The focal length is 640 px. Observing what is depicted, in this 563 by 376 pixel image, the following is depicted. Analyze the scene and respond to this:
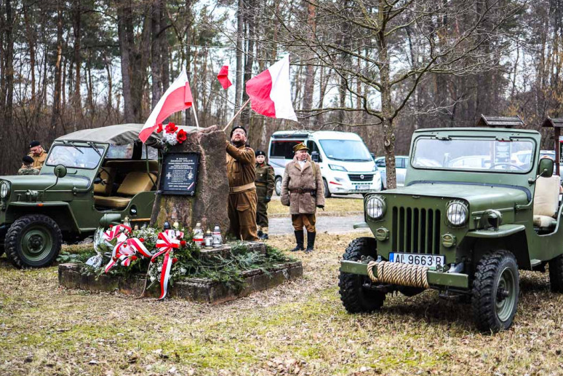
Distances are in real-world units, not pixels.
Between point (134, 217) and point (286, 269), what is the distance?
3.22 metres

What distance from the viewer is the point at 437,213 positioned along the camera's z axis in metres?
5.90

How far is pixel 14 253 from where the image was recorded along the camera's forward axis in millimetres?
9009

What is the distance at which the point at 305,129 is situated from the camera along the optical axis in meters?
13.8

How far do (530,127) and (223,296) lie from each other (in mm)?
20741

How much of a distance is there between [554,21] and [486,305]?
22964 mm

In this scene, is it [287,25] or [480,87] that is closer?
[287,25]

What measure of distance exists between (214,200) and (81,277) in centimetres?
186

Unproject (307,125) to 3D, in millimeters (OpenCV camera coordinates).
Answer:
(713, -1714, 17664)

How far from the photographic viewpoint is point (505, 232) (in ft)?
19.1

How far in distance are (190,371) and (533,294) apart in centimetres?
456

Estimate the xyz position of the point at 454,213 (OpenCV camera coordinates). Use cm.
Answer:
(156, 23, 576)

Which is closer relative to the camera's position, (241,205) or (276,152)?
(241,205)

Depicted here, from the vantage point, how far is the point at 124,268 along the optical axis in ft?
24.7

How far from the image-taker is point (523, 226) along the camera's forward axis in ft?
20.5

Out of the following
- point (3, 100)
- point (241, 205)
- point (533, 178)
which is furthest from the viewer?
point (3, 100)

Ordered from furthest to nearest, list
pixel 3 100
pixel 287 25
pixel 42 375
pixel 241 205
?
pixel 3 100
pixel 287 25
pixel 241 205
pixel 42 375

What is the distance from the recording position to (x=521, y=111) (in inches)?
1012

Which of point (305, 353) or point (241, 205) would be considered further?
point (241, 205)

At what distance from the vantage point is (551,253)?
7.05 metres

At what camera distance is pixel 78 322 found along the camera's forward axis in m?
6.31

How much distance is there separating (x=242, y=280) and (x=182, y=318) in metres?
1.09

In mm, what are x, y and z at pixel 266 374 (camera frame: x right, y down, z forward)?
(-114, 1439, 5013)
